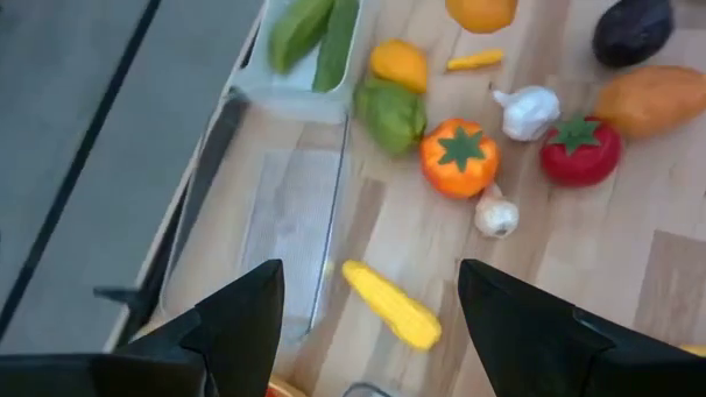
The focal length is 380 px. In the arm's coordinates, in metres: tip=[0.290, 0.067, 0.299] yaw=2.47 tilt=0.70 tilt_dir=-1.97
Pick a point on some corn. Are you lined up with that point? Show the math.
Corn: at (411, 321)
Spot straight below the gripper: (411, 320)
Gap right in the picture ≈ 0.001 m
Gap up in the picture ≈ -0.001 m
Picture right, in the arm's axes = (cos(yaw), sin(yaw)) = (cos(2.47), sin(2.47)) = (-0.783, 0.622)
Picture up, in the arm's axes = (-sin(yaw), cos(yaw)) = (-0.622, -0.783)
Move = gap right × picture right + gap up × picture up = 0.001 × (-0.783, 0.622) + (-0.001) × (-0.622, -0.783) = (0.000, 0.001) m
New position = tip + move = (0.290, 0.067) + (0.000, 0.001) = (0.290, 0.068) m
Length of the move = √(0.000² + 0.001²) = 0.001 m
Lined up (within 0.02 m)? 0.001 < 0.02, so yes
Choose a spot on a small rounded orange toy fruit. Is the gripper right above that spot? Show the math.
Small rounded orange toy fruit: at (458, 150)
Spot straight below the gripper: (411, 320)
Gap right in the picture ≈ 0.057 m
Gap up in the picture ≈ 0.159 m
Picture right, in the arm's axes = (cos(yaw), sin(yaw)) = (cos(2.47), sin(2.47)) = (-0.783, 0.622)
Picture up, in the arm's axes = (-sin(yaw), cos(yaw)) = (-0.622, -0.783)
Move = gap right × picture right + gap up × picture up = 0.057 × (-0.783, 0.622) + 0.159 × (-0.622, -0.783) = (-0.144, -0.089) m
New position = tip + move = (0.290, 0.067) + (-0.144, -0.089) = (0.146, -0.022) m
Length of the move = √((-0.144)² + (-0.089)²) = 0.169 m
Lined up (within 0.02 m)? 0.169 ≥ 0.02, so no
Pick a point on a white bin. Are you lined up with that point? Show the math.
White bin: at (282, 93)
Spot straight below the gripper: (411, 320)
Gap right in the picture ≈ -0.119 m
Gap up in the picture ≈ 0.236 m
Picture right, in the arm's axes = (cos(yaw), sin(yaw)) = (cos(2.47), sin(2.47)) = (-0.783, 0.622)
Picture up, in the arm's axes = (-sin(yaw), cos(yaw)) = (-0.622, -0.783)
Move = gap right × picture right + gap up × picture up = -0.119 × (-0.783, 0.622) + 0.236 × (-0.622, -0.783) = (-0.054, -0.259) m
New position = tip + move = (0.290, 0.067) + (-0.054, -0.259) = (0.236, -0.192) m
Length of the move = √((-0.054)² + (-0.259)²) = 0.265 m
Lined up (within 0.02 m)? 0.265 ≥ 0.02, so no
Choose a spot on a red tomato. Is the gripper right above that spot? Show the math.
Red tomato: at (583, 149)
Spot straight below the gripper: (411, 320)
Gap right in the picture ≈ 0.166 m
Gap up in the picture ≈ 0.146 m
Picture right, in the arm's axes = (cos(yaw), sin(yaw)) = (cos(2.47), sin(2.47)) = (-0.783, 0.622)
Picture up, in the arm's axes = (-sin(yaw), cos(yaw)) = (-0.622, -0.783)
Move = gap right × picture right + gap up × picture up = 0.166 × (-0.783, 0.622) + 0.146 × (-0.622, -0.783) = (-0.221, -0.011) m
New position = tip + move = (0.290, 0.067) + (-0.221, -0.011) = (0.069, 0.056) m
Length of the move = √((-0.221)² + (-0.011)²) = 0.221 m
Lined up (within 0.02 m)? 0.221 ≥ 0.02, so no
